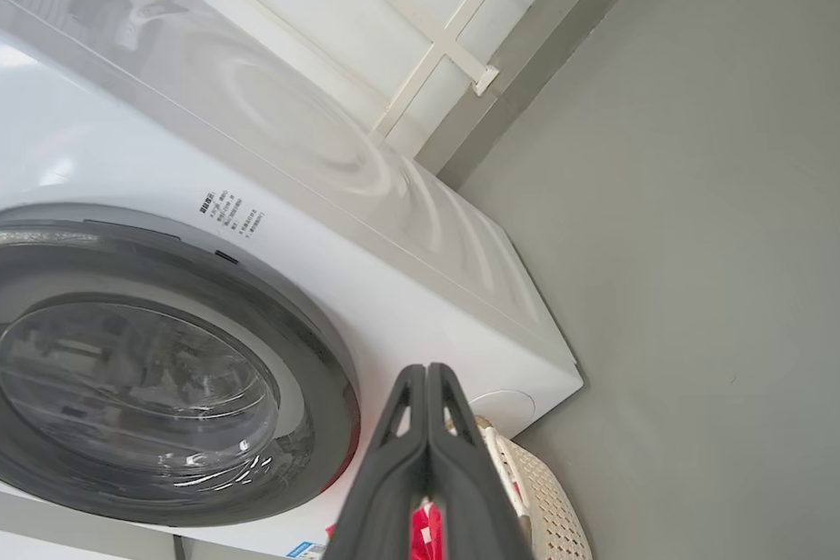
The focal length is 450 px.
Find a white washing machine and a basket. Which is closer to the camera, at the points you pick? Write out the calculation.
White washing machine: pixel (152, 279), depth ≈ 38.2 cm
Basket: pixel (552, 526), depth ≈ 46.5 cm
Depths: 38.2 < 46.5
Closer to the camera: white washing machine
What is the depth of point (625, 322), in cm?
60.3
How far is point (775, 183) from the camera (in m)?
0.51
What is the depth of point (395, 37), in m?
1.14
